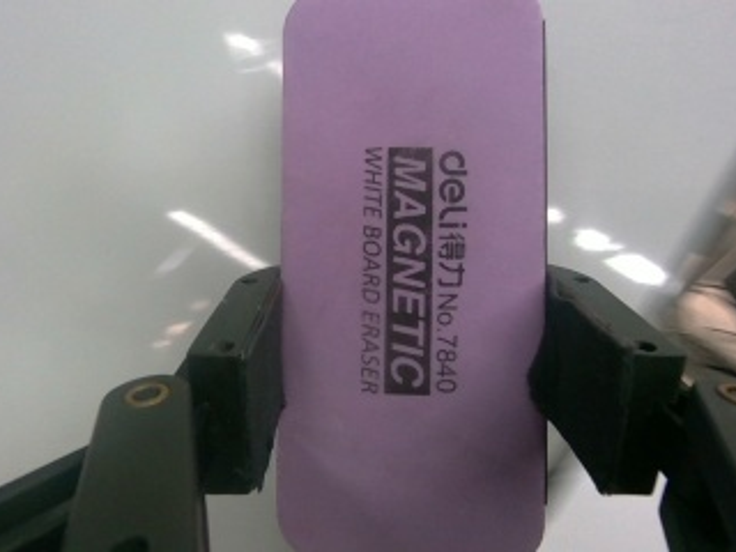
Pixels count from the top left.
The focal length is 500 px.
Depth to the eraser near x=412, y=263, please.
95 millimetres
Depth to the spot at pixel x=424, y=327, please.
95 millimetres
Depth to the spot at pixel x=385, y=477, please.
97 millimetres
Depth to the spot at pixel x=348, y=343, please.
96 millimetres
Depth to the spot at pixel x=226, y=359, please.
69 millimetres
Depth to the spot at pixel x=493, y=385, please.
95 millimetres
